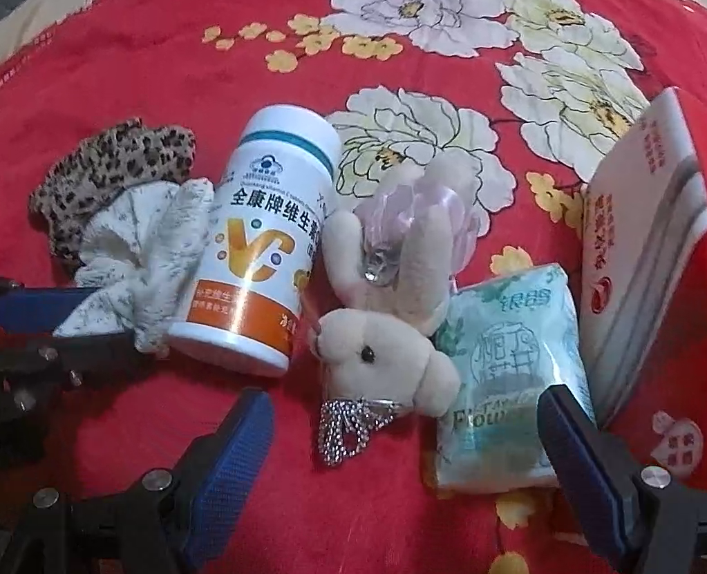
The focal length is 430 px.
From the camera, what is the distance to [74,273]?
17.8 cm

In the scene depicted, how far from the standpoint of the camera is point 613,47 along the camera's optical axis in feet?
0.93

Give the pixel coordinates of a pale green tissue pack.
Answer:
(504,349)

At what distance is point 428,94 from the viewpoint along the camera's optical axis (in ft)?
0.76

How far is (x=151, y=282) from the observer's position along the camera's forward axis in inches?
5.28

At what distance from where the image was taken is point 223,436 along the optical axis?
0.308ft

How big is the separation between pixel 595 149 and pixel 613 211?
8.2 cm

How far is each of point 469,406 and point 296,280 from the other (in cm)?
7.6

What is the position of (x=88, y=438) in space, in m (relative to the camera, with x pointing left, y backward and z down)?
(0.113, -0.144, 0.063)

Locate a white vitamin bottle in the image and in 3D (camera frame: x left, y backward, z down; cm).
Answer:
(262, 252), at (3.2, -14.7, -1.2)

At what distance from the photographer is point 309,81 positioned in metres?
0.24

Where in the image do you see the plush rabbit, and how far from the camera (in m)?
(386,342), 0.134 m

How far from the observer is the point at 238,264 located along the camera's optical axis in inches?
5.59

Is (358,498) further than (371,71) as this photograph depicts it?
No

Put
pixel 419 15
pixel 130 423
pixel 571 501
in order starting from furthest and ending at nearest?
pixel 419 15 → pixel 130 423 → pixel 571 501

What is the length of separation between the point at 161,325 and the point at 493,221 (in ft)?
0.49

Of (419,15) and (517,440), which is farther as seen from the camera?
(419,15)

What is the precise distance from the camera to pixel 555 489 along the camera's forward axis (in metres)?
0.14

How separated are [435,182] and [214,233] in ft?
0.27

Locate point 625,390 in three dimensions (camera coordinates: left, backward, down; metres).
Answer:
(-0.088, -0.116, 0.035)
